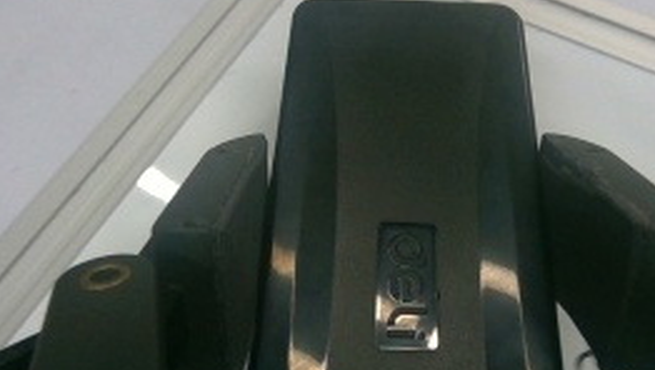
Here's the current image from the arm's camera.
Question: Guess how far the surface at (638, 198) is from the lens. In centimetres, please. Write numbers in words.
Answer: Seven centimetres

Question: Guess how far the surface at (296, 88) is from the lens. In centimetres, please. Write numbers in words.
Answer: Ten centimetres

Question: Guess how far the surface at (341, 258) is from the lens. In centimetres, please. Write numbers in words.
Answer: Eight centimetres

